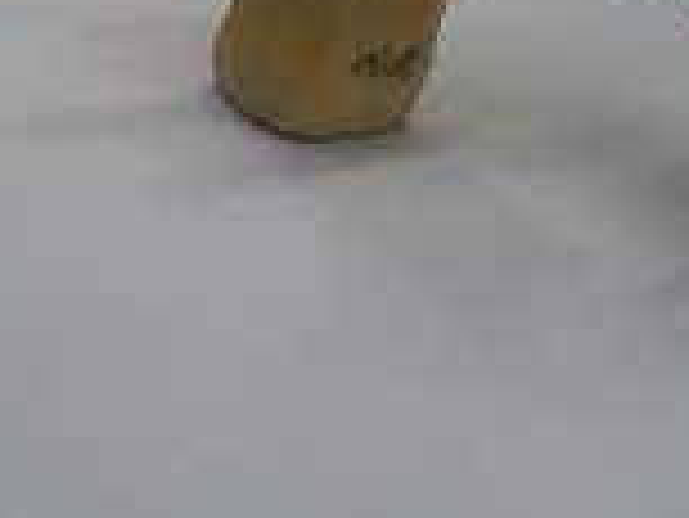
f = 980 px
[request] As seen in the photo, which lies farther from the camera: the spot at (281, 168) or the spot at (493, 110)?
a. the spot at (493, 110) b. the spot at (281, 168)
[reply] a
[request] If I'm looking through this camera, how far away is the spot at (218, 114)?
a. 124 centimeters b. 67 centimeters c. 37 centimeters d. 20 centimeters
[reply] c
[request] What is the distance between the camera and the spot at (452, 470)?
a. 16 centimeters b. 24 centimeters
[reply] b
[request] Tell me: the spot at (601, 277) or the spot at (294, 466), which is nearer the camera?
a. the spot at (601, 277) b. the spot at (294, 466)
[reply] b
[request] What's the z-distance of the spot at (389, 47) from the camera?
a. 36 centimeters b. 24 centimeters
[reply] a
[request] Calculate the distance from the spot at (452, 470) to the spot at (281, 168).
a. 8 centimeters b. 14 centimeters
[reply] b
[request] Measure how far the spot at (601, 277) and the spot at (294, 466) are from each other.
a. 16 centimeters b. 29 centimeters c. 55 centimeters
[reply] a
